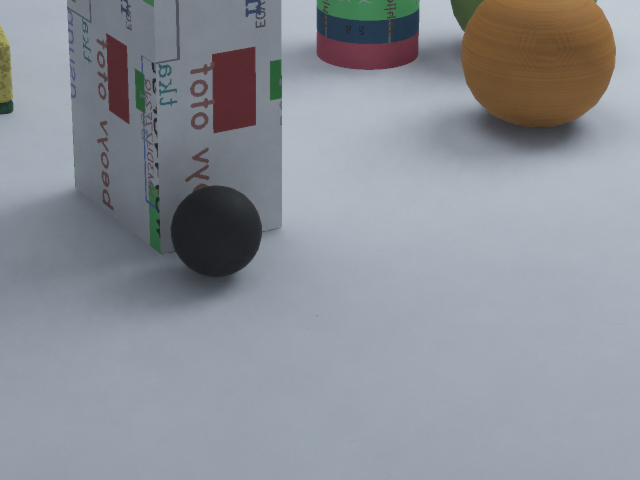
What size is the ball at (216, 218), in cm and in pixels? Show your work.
True span: about 3.9 cm
Edges: (216, 185), (216, 276)
Span in the image = 276 - 185 = 91 px
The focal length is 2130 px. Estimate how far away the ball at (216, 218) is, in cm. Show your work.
Depth = focal length * true span / span in the image = 2130 * 3.9 / 91 = 91.3 cm
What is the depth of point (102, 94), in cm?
97.5
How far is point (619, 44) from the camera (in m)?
1.23
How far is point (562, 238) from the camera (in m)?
0.97
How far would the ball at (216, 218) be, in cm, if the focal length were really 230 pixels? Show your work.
Depth = focal length * true span / span in the image = 230 * 3.9 / 91 = 9.9 cm
